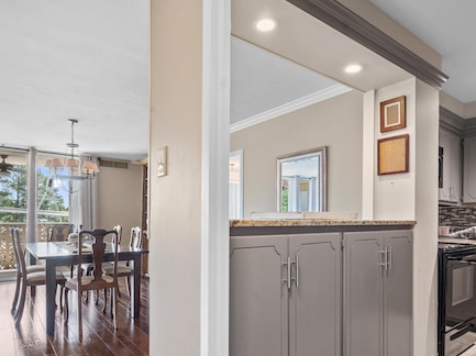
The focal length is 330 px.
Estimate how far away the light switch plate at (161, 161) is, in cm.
147.9
